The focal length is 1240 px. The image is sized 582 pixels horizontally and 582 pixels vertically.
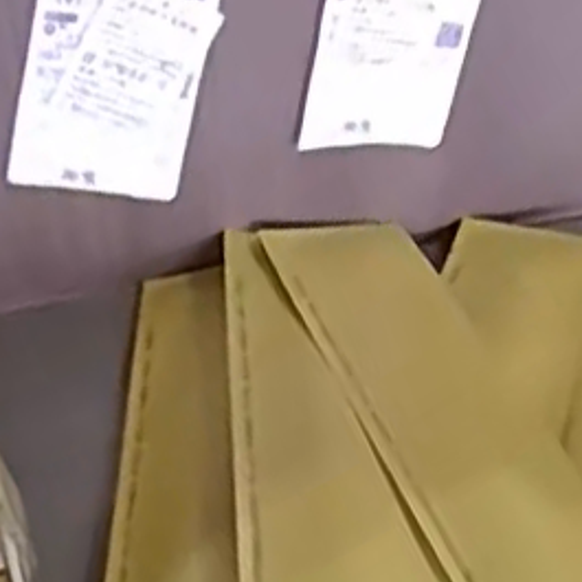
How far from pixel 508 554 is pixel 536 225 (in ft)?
0.750

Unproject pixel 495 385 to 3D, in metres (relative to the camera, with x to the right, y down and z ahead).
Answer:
(0.092, 0.043, 0.554)

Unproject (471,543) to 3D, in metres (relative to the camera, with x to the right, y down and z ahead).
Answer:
(0.069, 0.096, 0.477)

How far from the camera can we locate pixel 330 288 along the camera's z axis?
60.2 cm

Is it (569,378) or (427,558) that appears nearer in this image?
(427,558)

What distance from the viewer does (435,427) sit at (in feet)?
1.744

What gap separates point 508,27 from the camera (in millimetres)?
569

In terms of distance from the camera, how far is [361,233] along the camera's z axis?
63.0 cm

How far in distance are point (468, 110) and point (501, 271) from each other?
85 millimetres

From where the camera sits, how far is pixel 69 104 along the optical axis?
1.820ft

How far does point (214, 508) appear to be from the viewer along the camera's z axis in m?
0.502

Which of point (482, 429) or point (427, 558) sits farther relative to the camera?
point (482, 429)

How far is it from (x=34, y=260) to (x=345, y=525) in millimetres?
225

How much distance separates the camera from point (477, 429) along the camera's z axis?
0.532 m

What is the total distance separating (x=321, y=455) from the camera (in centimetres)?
51.0

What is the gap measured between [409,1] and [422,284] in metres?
0.142

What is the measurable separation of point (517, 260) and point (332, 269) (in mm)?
98

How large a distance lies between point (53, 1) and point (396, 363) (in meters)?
0.219

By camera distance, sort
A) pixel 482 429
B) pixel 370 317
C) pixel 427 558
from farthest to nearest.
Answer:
pixel 370 317 → pixel 482 429 → pixel 427 558

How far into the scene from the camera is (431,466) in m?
0.512

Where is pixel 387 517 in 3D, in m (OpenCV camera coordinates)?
(0.037, 0.085, 0.475)

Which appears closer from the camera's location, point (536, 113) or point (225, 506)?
point (225, 506)

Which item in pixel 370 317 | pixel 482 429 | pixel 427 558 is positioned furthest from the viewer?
pixel 370 317
